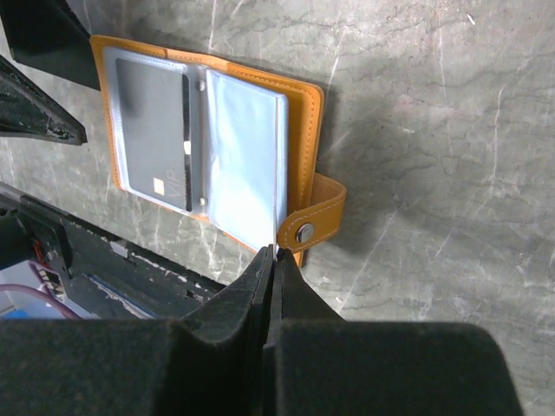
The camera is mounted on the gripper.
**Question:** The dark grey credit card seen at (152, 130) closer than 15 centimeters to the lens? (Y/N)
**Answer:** N

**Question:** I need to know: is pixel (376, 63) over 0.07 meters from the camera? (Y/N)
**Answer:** Y

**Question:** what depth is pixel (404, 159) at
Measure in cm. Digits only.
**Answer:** 15.4

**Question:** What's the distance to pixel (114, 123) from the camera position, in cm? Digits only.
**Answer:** 24.2

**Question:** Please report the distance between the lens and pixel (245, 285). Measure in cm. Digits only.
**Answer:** 10.0

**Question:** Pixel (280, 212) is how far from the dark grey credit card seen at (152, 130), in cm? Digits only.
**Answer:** 9.9

